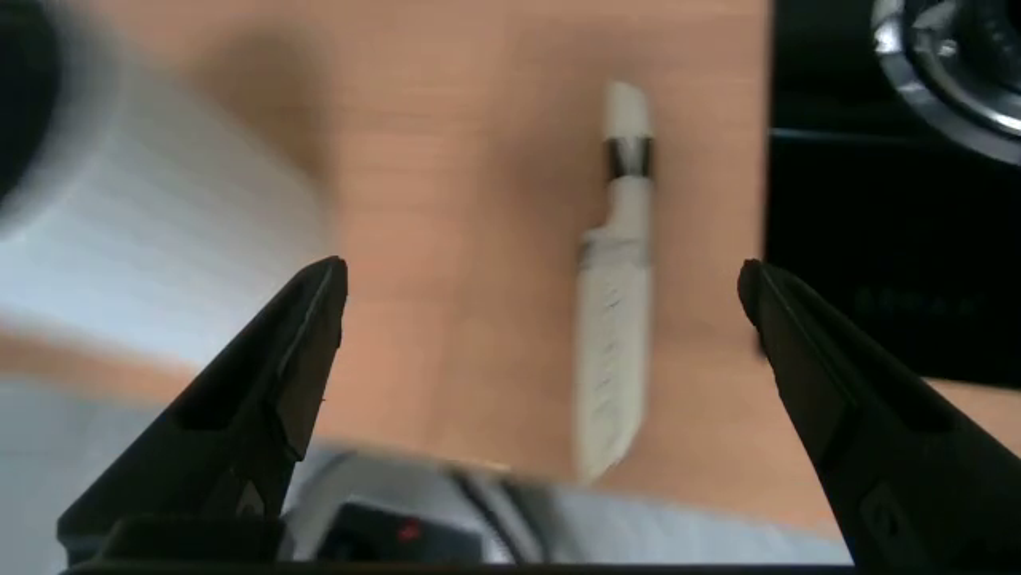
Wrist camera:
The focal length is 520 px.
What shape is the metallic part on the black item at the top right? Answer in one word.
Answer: Round
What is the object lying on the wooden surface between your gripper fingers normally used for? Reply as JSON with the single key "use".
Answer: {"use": "cutting food"}
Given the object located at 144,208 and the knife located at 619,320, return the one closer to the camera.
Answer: object located at 144,208
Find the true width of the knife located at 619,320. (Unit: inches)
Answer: 1.7
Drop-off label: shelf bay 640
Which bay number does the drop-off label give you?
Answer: The label gives bay 640.
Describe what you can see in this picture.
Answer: A pale knife with a dark band on its handle lies on a wooden surface between two black gripper fingers, with a blurry white object on the left and a black item with a round metallic part on the right.
